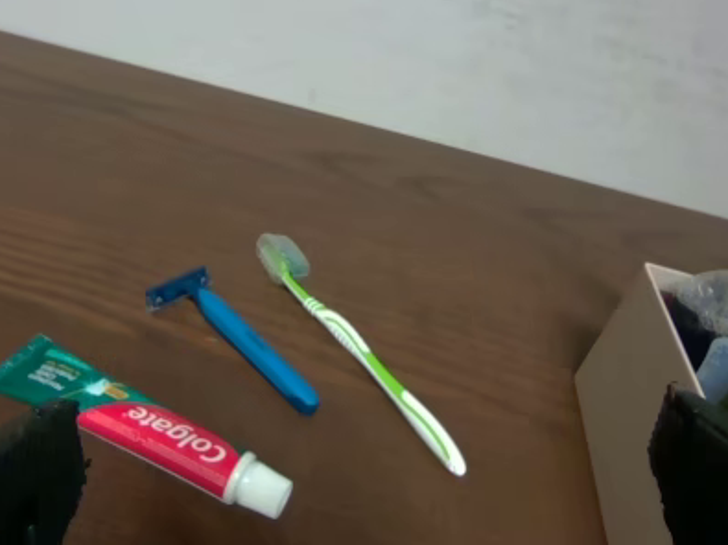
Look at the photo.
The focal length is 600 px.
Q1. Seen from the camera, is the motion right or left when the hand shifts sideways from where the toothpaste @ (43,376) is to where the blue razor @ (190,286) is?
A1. right

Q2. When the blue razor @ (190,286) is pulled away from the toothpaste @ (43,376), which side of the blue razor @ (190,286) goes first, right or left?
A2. right

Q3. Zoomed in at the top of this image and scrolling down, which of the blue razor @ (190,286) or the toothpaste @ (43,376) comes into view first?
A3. the blue razor

